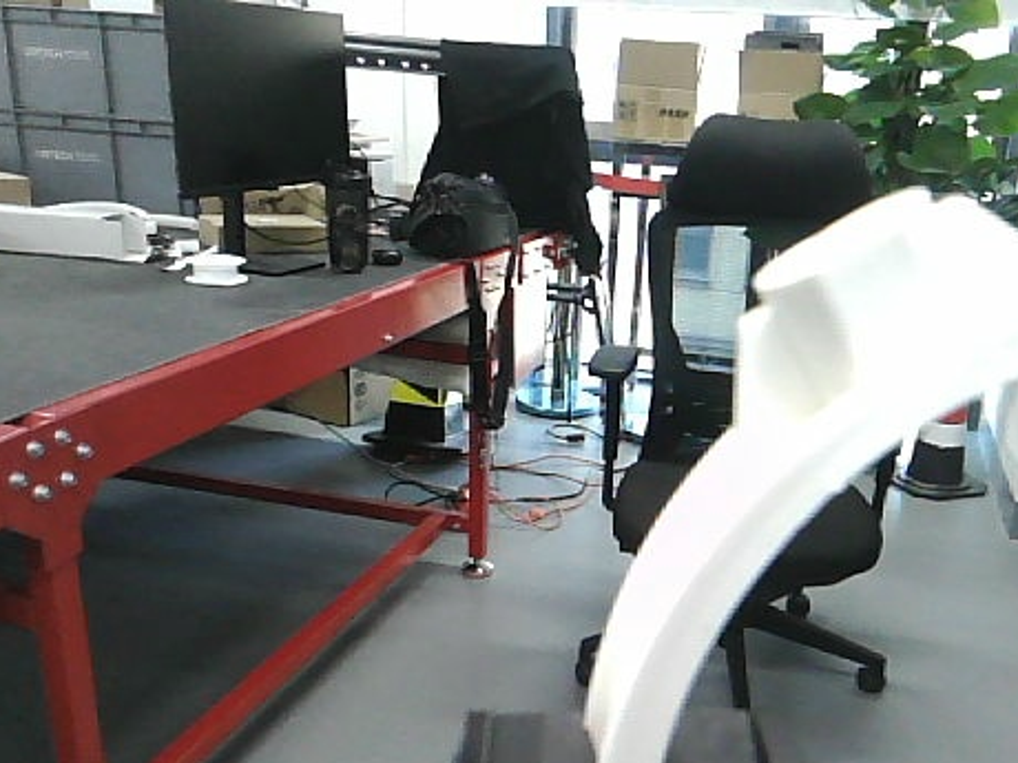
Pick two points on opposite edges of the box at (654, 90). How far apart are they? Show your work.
Real size ≈ 23.2 cm
Endpoints: (617, 88), (695, 93)
Size in the image = √((695 - 617)² + (93 - 88)²) = 78 px
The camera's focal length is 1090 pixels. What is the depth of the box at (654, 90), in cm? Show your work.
Distance = focal length × real size / size in the image = 1090 × 23.2 / 78 = 324.2 cm
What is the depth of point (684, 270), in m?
2.204
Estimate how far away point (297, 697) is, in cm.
208.9
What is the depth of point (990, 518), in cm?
308.6
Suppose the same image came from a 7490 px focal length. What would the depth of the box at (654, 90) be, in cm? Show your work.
Distance = focal length × real size / size in the image = 7490 × 23.2 / 78 = 2227.8 cm
